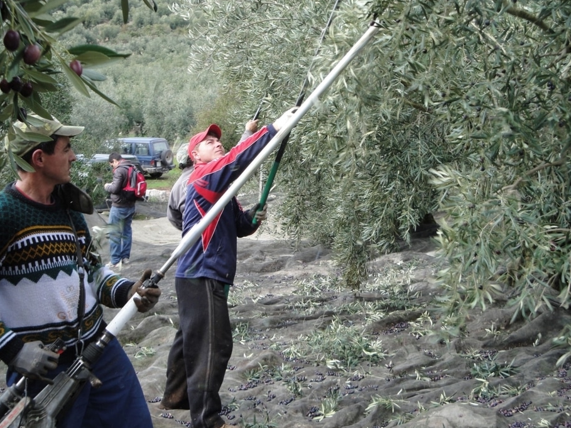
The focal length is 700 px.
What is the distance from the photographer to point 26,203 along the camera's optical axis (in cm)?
317

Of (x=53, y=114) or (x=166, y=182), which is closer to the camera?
(x=53, y=114)

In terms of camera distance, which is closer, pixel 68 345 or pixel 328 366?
pixel 68 345

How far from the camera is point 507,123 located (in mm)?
2827

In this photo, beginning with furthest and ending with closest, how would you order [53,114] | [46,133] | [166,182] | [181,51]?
[181,51] → [166,182] → [53,114] → [46,133]

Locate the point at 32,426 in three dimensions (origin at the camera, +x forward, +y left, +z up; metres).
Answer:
(2.94, 1.06, -0.89)

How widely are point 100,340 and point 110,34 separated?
220ft

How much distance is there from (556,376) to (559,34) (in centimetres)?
384

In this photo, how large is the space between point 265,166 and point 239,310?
1903 mm

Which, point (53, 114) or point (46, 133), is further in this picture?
point (53, 114)

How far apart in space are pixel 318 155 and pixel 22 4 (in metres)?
5.00

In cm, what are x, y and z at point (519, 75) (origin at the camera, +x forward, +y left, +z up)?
(306, -102, 60)

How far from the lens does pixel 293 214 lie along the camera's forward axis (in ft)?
30.7

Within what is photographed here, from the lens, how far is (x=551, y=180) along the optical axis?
10.3 ft

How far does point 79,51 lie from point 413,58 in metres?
1.79

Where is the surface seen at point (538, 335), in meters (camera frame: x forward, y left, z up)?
(6.88, -2.49, -1.20)

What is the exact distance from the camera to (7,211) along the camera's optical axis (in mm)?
3078

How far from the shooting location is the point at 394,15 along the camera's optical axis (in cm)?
320

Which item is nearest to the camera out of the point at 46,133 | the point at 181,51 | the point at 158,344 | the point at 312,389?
the point at 46,133

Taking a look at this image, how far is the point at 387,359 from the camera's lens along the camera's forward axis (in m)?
6.79

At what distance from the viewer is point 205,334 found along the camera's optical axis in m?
4.76

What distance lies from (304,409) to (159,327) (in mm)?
3341

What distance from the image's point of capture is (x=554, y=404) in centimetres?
511
